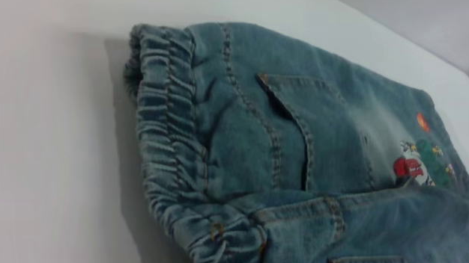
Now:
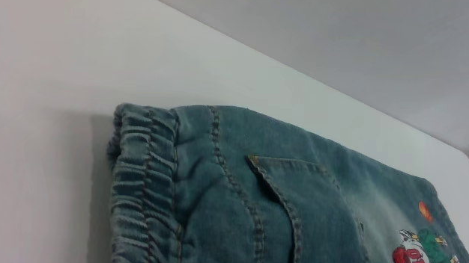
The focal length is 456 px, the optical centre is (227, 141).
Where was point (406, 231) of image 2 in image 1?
[405, 142]
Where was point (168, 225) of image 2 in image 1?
[194, 148]
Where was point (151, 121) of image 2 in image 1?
[169, 43]
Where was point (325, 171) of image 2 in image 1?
[331, 87]
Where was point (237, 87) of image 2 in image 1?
[242, 1]
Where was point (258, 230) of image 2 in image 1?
[276, 147]
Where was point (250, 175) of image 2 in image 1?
[262, 94]
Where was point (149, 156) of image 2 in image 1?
[170, 80]
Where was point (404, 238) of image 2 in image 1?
[404, 149]
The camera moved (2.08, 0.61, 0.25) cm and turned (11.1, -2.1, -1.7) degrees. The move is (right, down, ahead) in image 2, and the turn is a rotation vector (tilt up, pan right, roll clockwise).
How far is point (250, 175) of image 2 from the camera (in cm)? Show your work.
Match in image 1: (262, 94)
Lens distortion: small
Without the rotation = (262, 94) rotated by (-11.1, 2.1, 1.7) degrees = (279, 184)
Disparity in x = 279 − 250 = 29 px
Pixels from centre = 279 − 227 = 52 px
Depth = (focal length × move right − pixels from centre × move ahead) / disparity = (456 × 2.08 − 52 × 0.25) / 29 = (948.48 − 13) / 29 = 935.48 / 29 = 32.3 cm
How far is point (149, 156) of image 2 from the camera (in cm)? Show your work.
Match in image 1: (170, 80)
Lens distortion: small
Without the rotation = (170, 80) rotated by (-11.1, 2.1, 1.7) degrees = (188, 167)
Disparity in x = 188 − 149 = 39 px
Pixels from centre = 188 − 227 = -39 px
Depth = (focal length × move right − pixels from centre × move ahead) / disparity = (456 × 2.08 − (-39) × 0.25) / 39 = (948.48 − (-9.75)) / 39 = 958.23 / 39 = 24.6 cm
